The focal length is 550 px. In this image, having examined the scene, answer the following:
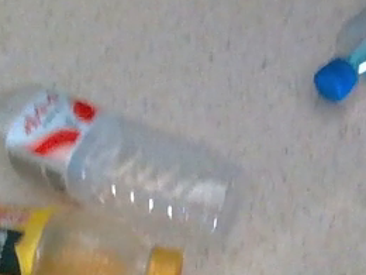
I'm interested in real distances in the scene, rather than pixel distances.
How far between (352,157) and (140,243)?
179mm

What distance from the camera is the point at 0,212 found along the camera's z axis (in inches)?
14.29

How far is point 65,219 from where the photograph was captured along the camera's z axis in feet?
1.175

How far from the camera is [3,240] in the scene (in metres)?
0.347

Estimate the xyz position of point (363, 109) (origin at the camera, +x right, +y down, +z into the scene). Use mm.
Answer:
(153, -24, 449)

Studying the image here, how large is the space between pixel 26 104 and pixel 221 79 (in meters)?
0.162

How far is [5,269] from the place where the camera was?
343 millimetres

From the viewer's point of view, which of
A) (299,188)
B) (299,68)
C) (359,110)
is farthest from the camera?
(299,68)

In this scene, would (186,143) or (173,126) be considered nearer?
(186,143)

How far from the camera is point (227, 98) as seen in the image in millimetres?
467

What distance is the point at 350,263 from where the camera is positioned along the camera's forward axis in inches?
14.88

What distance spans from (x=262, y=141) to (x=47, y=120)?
16.2 centimetres

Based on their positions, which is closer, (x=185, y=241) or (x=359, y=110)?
(x=185, y=241)

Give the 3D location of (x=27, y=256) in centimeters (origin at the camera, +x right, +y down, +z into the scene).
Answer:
(-8.9, 6.9, 34.1)

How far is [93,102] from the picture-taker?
47.5 centimetres

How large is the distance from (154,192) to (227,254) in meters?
0.075

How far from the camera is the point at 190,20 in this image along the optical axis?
520 millimetres
